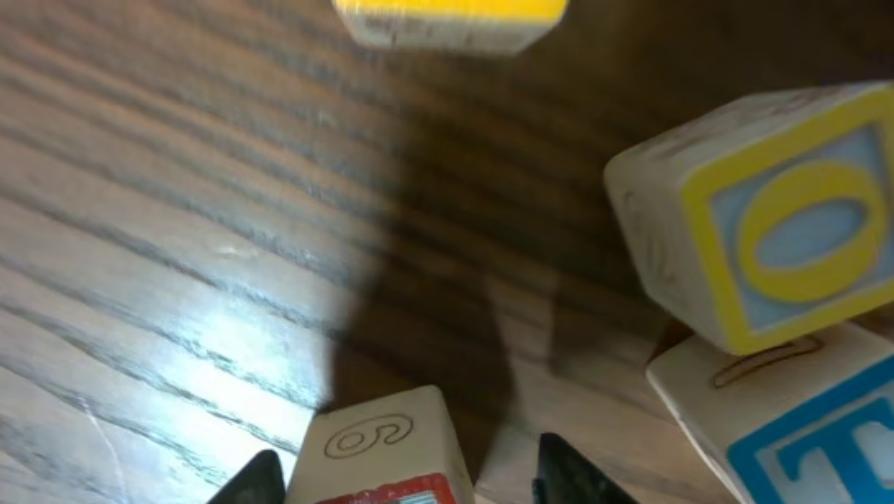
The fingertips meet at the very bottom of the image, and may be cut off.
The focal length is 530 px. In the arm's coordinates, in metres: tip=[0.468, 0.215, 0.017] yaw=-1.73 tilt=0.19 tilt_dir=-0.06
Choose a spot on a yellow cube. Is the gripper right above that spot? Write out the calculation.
Yellow cube: at (770, 197)
Spot straight below the gripper: (394, 488)
Gap right in the image: about 0.050 m
Gap up in the image: about 0.052 m
Image right, in the arm's axes = (cos(yaw), sin(yaw)) = (cos(-1.73), sin(-1.73)) = (-0.159, -0.987)
Image up, in the arm's axes = (-sin(yaw), cos(yaw)) = (0.987, -0.159)
Move = gap right * image right + gap up * image up = 0.050 * (-0.159, -0.987) + 0.052 * (0.987, -0.159) = (0.043, -0.058) m
Target = tip + move = (0.468, 0.215) + (0.043, -0.058) = (0.511, 0.157) m
Distance to move = sqrt(0.043^2 + (-0.058)^2) = 0.072 m
Lined up (within 0.02 m)? 0.072 >= 0.02, so no
